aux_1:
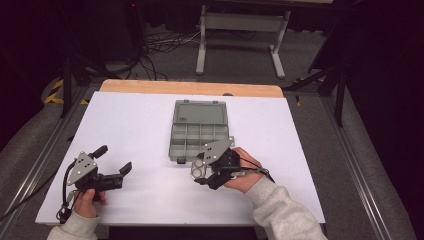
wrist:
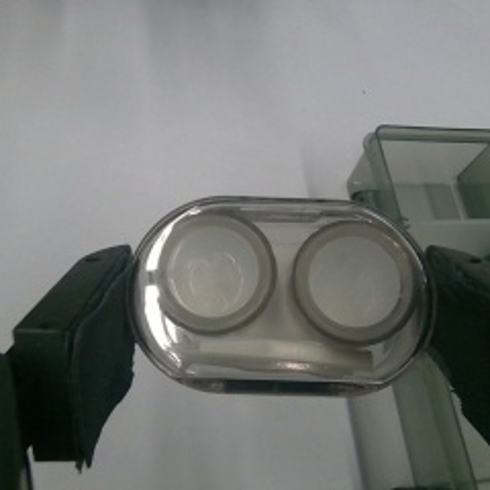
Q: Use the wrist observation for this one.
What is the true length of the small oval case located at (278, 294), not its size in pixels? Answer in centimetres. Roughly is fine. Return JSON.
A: {"estimate_cm": 5}
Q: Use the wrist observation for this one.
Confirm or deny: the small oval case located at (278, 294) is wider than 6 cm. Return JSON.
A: {"estimate": false}
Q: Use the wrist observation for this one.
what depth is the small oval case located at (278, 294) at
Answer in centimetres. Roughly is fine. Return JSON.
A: {"estimate_cm": 8}
